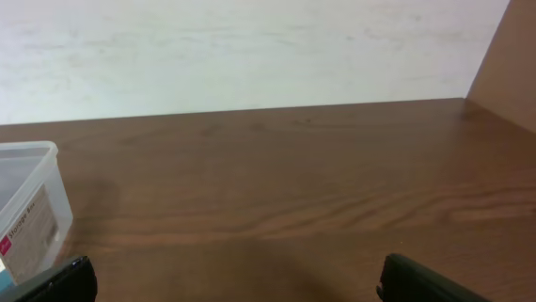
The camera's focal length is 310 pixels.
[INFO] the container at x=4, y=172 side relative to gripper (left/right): Left.
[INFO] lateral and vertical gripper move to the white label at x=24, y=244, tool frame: 0.176 m left; 0.093 m down.
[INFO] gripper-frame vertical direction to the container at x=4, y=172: Down.
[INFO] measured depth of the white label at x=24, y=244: 0.255 m.
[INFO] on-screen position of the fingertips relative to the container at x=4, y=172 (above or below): Below.
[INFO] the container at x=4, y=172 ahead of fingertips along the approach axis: 0.215 m.
